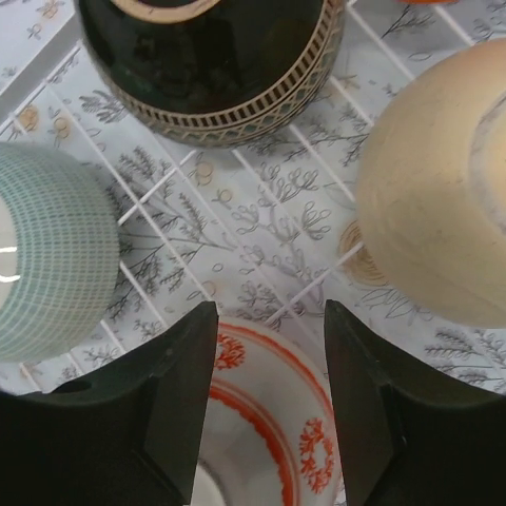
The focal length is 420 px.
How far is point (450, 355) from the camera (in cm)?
21.6
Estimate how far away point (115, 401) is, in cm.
6.3
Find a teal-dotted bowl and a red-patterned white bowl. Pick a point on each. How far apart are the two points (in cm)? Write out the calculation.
Teal-dotted bowl: pixel (27, 237), depth ≈ 16.6 cm
Red-patterned white bowl: pixel (276, 406), depth ≈ 15.4 cm
Gap across the image ≈ 11.9 cm
Depth gap = 16.6 - 15.4 = 1.2 cm
Straight-line distance = sqrt(gap across the image^2 + depth gap^2) = sqrt(11.9^2 + 1.2^2) = 12.0 cm
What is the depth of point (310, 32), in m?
0.145
